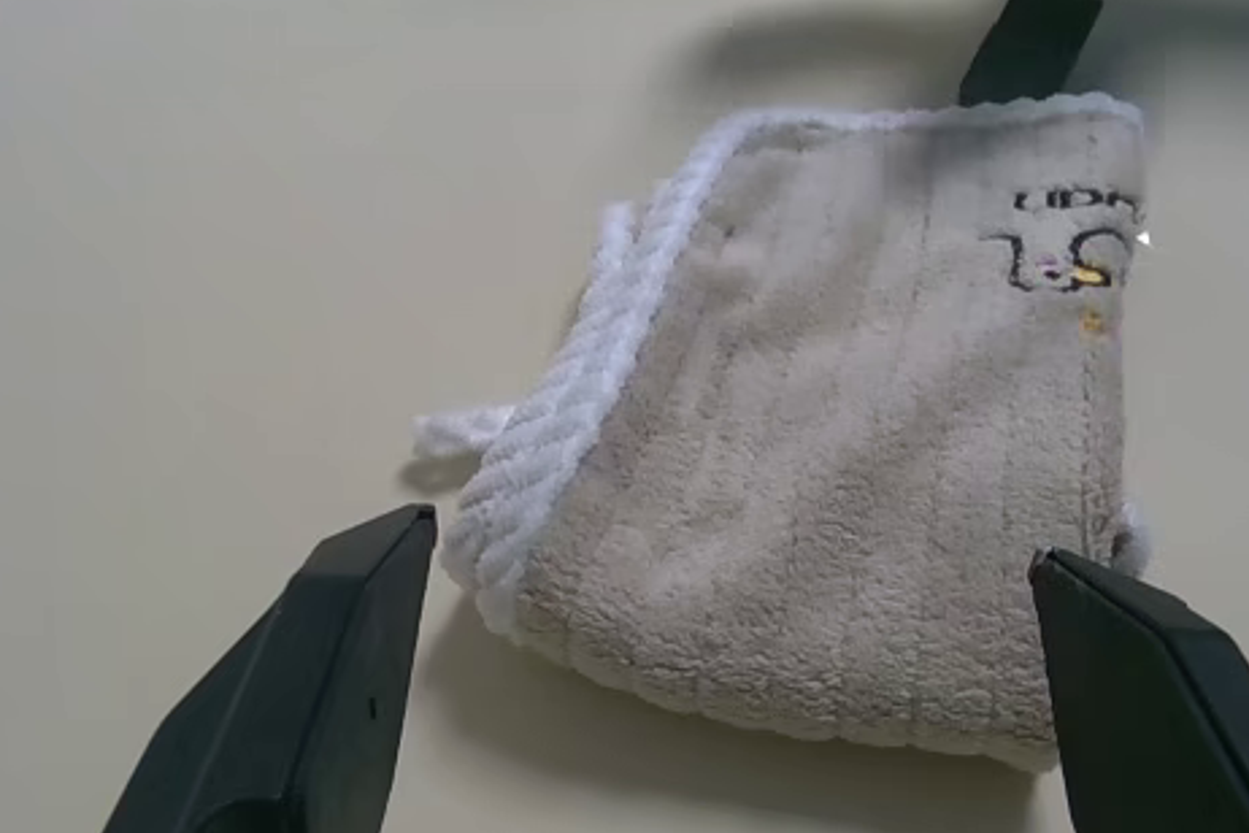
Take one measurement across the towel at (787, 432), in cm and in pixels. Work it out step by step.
True size ~ 16.2 cm
Endpoints: (420, 432), (1120, 432)
Size in pixels = 1120 - 420 = 700 px
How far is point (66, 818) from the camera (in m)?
0.22
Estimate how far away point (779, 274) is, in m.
0.27
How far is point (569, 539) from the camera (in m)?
0.21
